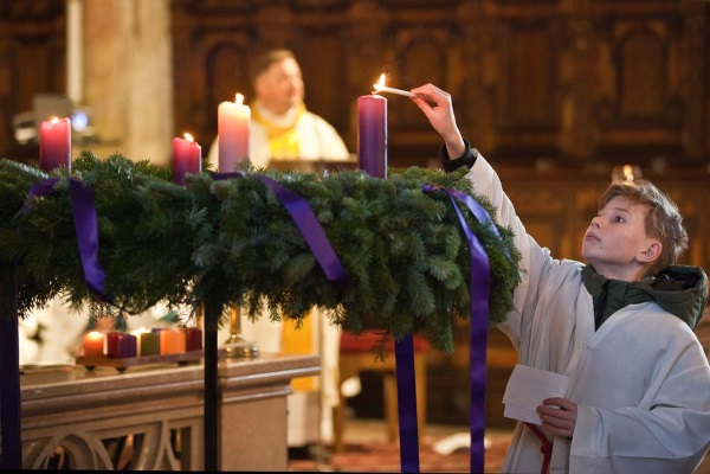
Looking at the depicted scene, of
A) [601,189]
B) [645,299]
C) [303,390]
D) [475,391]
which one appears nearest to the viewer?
[475,391]

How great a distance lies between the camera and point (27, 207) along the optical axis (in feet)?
13.0

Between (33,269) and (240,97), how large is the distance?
74 cm

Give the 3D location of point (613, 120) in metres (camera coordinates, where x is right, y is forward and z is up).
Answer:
(1.66, 14.59, 0.75)

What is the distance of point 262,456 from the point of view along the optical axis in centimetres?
694

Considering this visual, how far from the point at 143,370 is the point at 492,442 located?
6406mm

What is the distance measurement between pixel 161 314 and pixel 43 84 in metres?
7.85

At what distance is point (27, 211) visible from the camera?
395 cm

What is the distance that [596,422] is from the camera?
501 cm

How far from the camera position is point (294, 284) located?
12.7 ft

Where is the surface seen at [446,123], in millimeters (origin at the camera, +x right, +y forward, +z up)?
(191, 4722, 235)

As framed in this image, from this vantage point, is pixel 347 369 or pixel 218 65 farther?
pixel 218 65

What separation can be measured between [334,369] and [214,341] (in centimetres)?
763

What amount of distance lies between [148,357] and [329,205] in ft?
9.01

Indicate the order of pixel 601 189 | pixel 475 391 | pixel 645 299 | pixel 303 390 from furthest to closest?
pixel 601 189, pixel 303 390, pixel 645 299, pixel 475 391

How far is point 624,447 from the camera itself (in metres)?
5.03

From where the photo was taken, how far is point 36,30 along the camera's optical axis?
16559 millimetres

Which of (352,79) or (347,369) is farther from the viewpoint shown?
(352,79)

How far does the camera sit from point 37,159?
1570 cm

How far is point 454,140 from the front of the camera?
4.86 meters

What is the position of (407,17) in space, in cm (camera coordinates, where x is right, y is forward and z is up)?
(35, 1503, 146)

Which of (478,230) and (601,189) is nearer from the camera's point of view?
(478,230)

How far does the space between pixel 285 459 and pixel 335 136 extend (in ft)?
18.5
